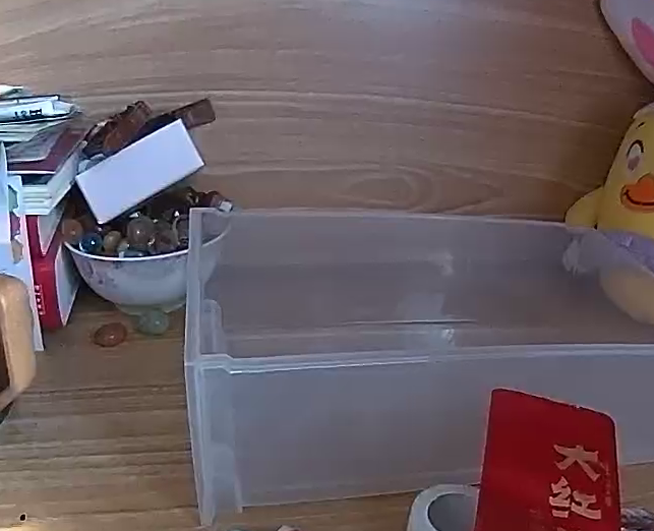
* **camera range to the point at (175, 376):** 331 mm
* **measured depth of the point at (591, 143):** 490 mm
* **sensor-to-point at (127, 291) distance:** 360 mm
